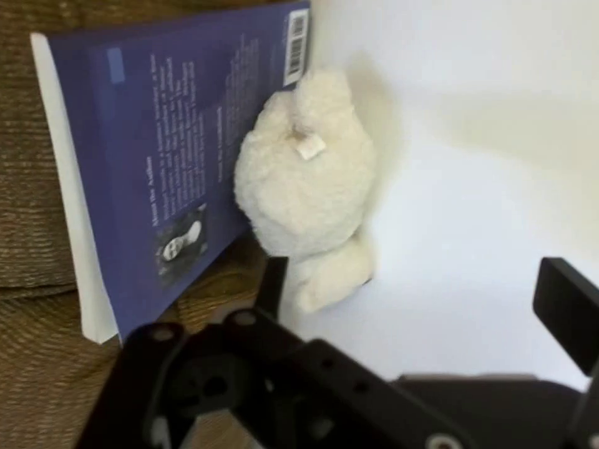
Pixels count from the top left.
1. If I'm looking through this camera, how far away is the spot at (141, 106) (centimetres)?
It's about 22.0 centimetres away.
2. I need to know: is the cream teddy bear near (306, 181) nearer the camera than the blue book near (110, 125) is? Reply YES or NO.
NO
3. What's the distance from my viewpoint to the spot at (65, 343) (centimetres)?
The spot at (65, 343) sits about 27.6 centimetres away.
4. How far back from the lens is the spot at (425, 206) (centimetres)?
32.2 centimetres.
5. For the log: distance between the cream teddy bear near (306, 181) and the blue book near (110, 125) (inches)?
It's about 5.0 inches.
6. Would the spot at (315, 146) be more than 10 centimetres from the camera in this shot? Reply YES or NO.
YES
